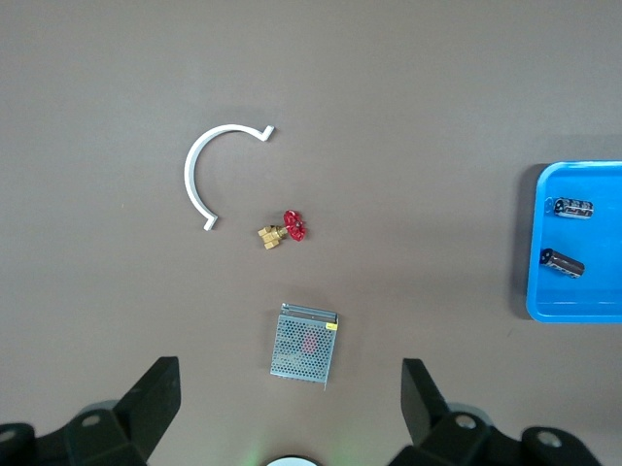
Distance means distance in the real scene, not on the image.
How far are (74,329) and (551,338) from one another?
854mm

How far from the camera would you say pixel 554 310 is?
63.1 centimetres

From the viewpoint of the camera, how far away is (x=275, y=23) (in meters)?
0.58

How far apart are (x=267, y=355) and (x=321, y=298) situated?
5.72 inches

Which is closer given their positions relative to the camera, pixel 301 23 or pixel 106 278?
pixel 301 23

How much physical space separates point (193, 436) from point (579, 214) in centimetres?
78.1

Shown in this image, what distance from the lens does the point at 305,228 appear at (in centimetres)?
63.6

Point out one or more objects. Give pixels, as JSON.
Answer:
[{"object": "mesh box", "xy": [306, 344]}]

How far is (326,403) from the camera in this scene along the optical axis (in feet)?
2.26

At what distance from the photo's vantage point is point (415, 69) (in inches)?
23.14

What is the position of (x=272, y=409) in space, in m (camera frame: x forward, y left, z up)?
(0.695, 0.077, -0.319)

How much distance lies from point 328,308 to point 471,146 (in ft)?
1.18

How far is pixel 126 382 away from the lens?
0.70 m

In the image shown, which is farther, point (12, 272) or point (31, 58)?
point (12, 272)

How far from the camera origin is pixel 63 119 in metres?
0.62

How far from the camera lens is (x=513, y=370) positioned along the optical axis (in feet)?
2.19

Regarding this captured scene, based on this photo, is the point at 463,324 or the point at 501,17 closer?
the point at 501,17

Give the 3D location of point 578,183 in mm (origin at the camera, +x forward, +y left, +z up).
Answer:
(606, -429, 86)
